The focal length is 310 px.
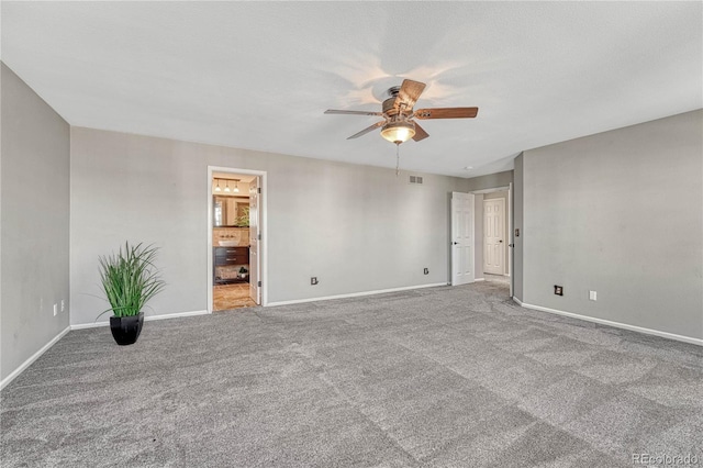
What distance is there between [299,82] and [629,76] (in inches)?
107

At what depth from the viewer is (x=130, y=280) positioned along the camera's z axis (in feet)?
11.1

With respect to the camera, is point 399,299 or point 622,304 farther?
point 399,299

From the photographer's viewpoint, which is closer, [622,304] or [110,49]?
[110,49]

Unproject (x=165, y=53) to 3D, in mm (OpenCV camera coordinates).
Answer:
(-1322, -1283, 2215)

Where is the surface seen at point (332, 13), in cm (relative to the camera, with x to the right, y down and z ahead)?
(-11, -128, 182)

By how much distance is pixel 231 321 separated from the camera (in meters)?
4.20

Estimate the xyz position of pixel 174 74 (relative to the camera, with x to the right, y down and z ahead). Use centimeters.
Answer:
(-143, -129, 251)

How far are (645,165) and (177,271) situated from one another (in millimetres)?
6121

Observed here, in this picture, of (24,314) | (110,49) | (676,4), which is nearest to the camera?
(676,4)

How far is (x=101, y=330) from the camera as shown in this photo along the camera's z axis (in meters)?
3.78

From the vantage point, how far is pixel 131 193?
13.5 ft

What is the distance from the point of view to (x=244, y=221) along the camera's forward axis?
7.52 meters

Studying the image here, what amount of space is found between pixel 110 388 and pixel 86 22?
8.33 feet

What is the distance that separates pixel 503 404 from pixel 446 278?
4.96m

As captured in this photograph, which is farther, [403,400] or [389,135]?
[389,135]

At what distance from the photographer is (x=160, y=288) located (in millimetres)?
4254

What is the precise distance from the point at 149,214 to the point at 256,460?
12.1 ft

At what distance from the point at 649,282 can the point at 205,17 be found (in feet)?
16.7

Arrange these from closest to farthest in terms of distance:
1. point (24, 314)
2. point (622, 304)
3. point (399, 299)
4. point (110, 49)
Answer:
point (110, 49), point (24, 314), point (622, 304), point (399, 299)

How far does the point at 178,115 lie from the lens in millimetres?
3443

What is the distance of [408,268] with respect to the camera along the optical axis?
6477mm

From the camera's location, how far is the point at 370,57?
7.39 feet
